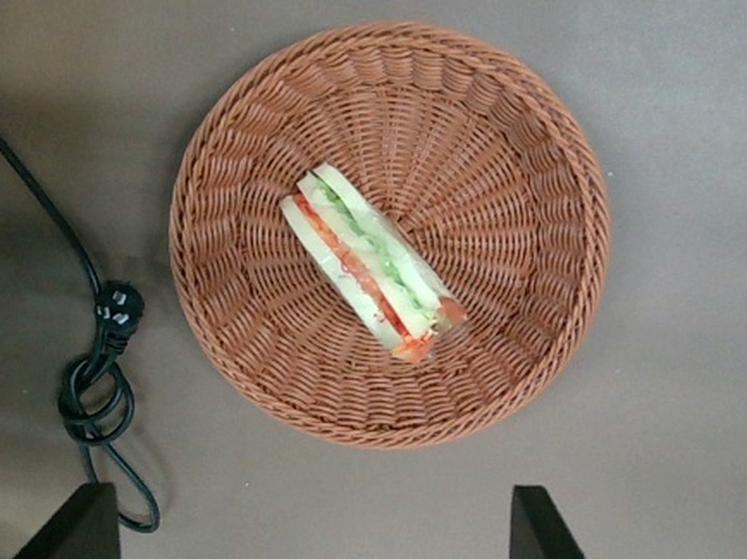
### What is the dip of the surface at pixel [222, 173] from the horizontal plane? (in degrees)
61

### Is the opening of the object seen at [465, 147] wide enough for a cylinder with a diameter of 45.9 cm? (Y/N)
N.

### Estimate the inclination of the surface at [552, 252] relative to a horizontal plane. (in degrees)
63

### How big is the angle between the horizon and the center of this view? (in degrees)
73

